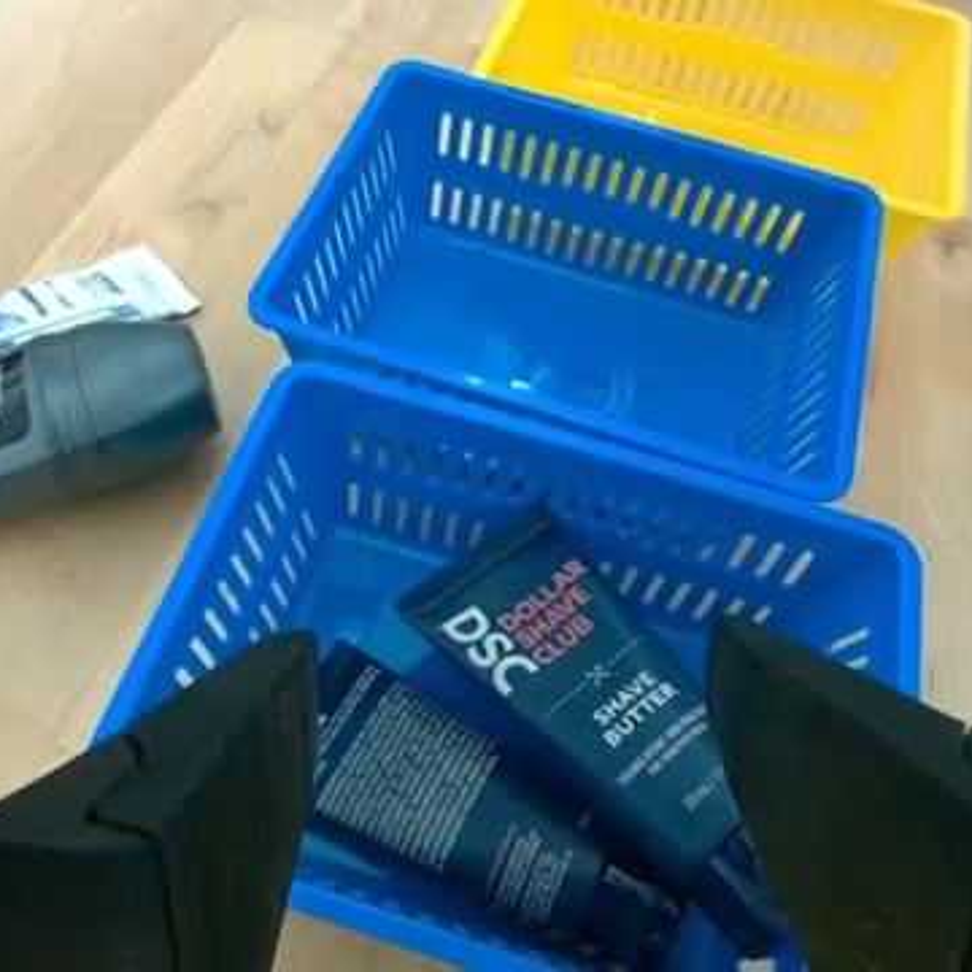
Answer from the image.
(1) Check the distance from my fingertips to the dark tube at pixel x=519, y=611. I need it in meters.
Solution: 0.091
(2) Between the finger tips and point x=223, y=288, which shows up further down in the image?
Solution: the finger tips
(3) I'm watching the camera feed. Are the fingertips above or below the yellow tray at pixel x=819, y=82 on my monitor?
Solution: below
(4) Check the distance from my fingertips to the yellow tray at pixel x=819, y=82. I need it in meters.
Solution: 0.320
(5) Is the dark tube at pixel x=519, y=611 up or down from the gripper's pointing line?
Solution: down
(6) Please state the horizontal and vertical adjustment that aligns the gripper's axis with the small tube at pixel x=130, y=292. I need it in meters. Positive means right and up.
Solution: (-0.108, 0.020)
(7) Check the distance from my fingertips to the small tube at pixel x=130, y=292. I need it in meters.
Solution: 0.222
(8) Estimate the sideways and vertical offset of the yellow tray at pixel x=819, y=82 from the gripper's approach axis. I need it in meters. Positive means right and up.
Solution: (0.140, 0.091)
